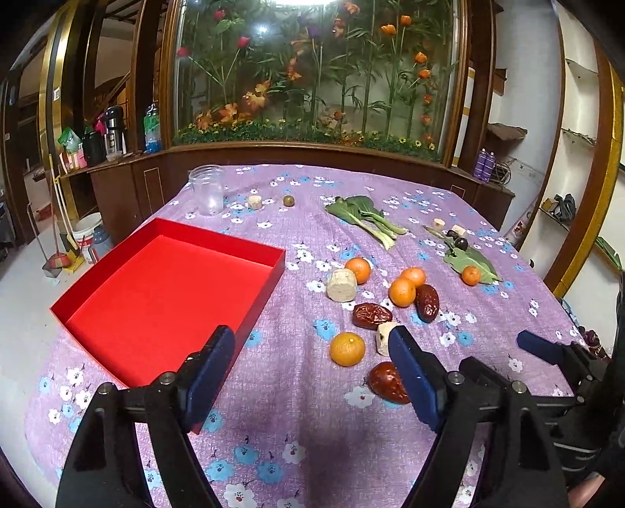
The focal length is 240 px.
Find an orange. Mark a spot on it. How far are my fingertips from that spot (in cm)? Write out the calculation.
Where the fingertips would meet: pixel (311, 325), depth ~ 13.1 cm
Orange: pixel (346, 346), depth ~ 20.8 cm
Forward = object depth - fingertip depth = 20.8 - 13.1 = 7.7 cm
Right of the fingertips ~ 3.2 cm
Down from the fingertips ~ 4.1 cm
Straight-line distance = sqrt(forward**2 + right**2 + down**2) = sqrt(7.7**2 + 3.2**2 + 4.1**2) = 9.3 cm
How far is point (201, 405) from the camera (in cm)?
7.1
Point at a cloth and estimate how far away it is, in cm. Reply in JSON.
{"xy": [293, 433], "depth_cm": 15.9}
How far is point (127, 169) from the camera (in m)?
1.042
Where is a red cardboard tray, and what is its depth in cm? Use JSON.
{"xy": [148, 306], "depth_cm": 23.6}
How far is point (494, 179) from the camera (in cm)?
128.3
